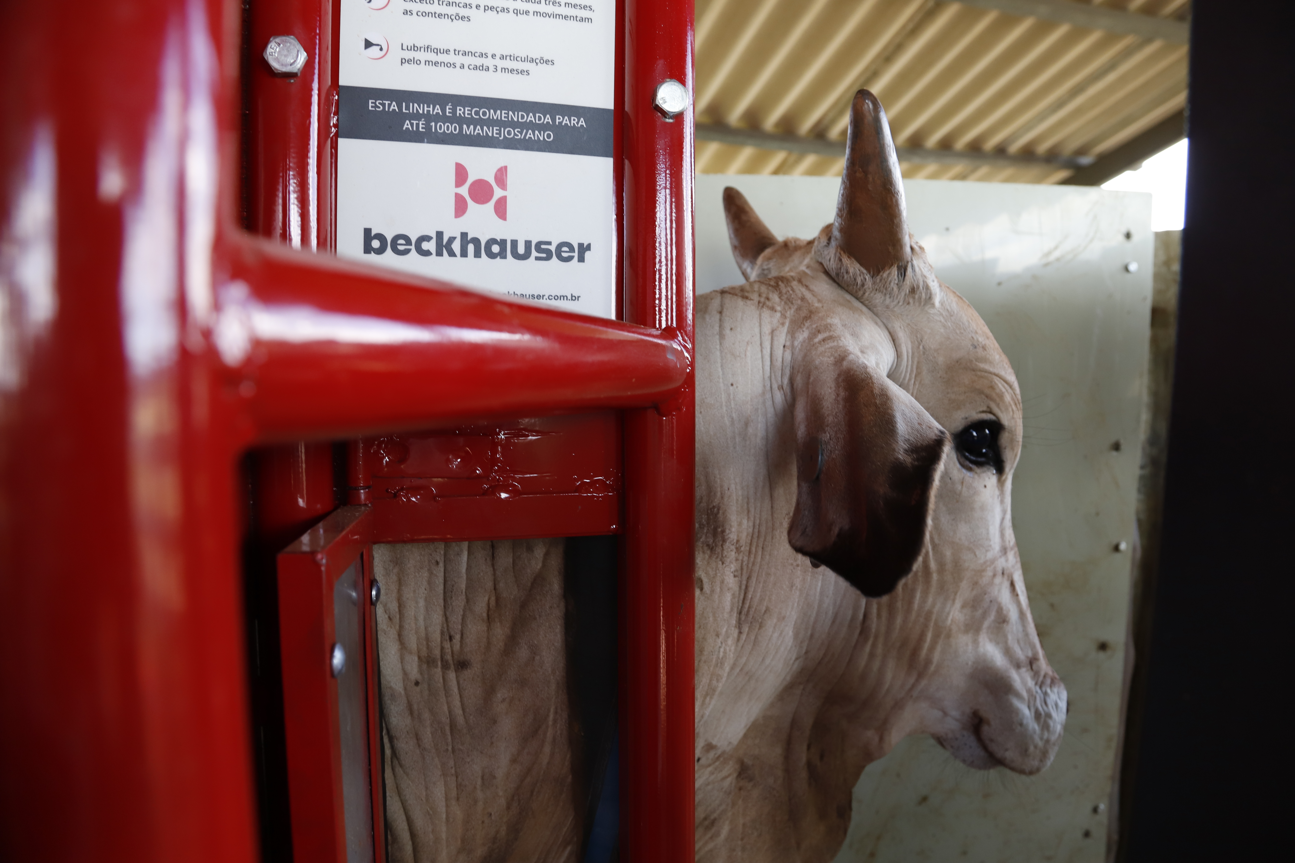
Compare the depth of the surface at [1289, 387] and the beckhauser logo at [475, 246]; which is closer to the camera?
surface at [1289, 387]

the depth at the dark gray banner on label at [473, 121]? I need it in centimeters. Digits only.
46.2

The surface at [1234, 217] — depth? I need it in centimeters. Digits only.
29.9

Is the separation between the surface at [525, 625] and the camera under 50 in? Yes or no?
yes

